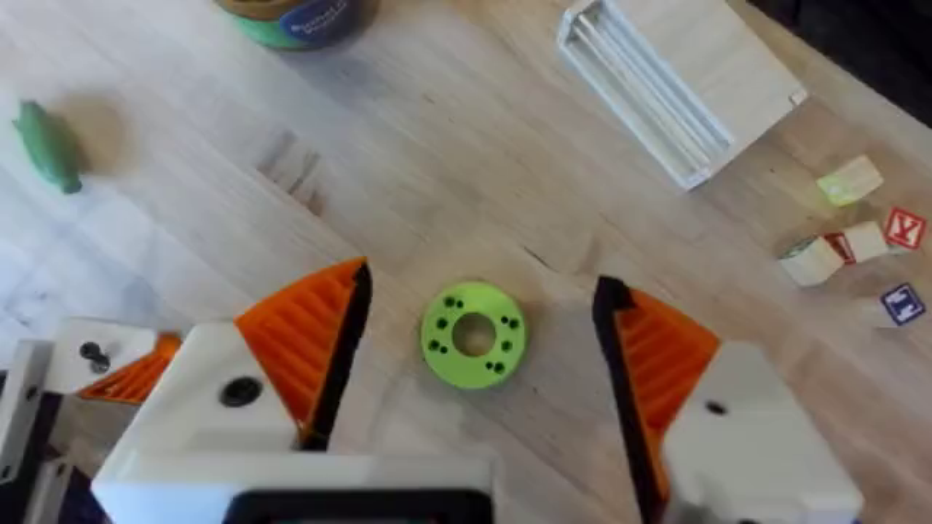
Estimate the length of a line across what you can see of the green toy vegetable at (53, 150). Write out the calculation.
True span ≈ 9.0 cm
Endpoints: (20, 101), (79, 189)
Span in pixels = √((79 - 20)² + (189 - 101)²) = 106 px
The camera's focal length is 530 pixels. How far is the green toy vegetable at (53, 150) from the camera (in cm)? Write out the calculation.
Distance = focal length · true span / span in pixels = 530 · 9.0 / 106 = 45.0 cm
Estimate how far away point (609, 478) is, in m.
0.448
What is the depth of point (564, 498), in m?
0.446
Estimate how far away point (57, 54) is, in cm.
49.6
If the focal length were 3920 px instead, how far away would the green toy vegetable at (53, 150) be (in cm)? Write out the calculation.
Distance = focal length · true span / span in pixels = 3920 · 9.0 / 106 = 332.8 cm
